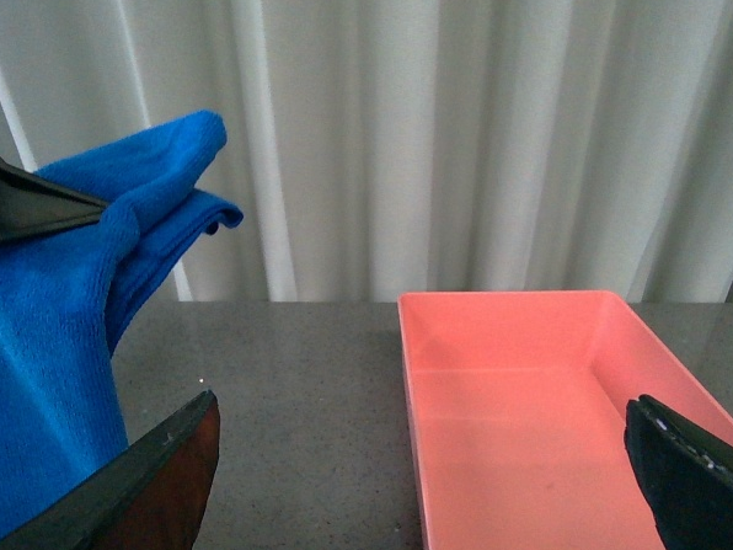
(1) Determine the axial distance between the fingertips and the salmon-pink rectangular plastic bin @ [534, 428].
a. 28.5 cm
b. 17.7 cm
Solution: a. 28.5 cm
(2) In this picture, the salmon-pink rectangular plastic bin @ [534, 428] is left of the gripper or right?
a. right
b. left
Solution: a. right
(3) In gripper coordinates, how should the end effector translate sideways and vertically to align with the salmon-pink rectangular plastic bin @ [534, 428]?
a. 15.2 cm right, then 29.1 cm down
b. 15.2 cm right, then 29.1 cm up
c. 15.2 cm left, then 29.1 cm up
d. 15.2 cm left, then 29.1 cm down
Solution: a. 15.2 cm right, then 29.1 cm down
